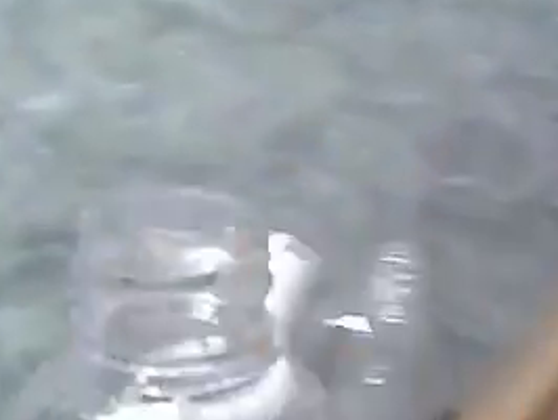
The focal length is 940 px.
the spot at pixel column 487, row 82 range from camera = 32 centimetres
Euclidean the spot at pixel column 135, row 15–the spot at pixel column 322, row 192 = 8 centimetres
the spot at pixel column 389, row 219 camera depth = 28 centimetres
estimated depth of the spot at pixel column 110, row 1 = 31 centimetres
